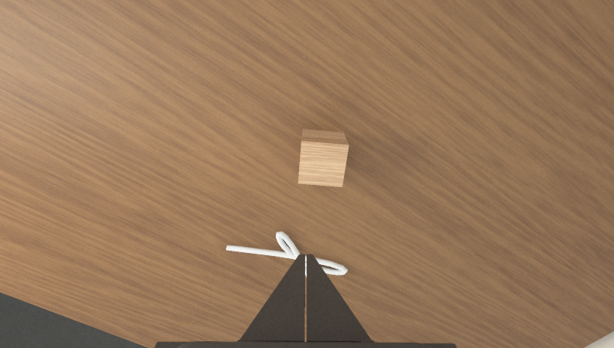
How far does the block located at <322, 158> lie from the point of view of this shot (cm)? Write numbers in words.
twenty centimetres
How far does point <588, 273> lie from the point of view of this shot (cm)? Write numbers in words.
thirty centimetres
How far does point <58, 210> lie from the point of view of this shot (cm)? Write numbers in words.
twenty-seven centimetres
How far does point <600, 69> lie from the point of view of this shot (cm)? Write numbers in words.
twenty-one centimetres
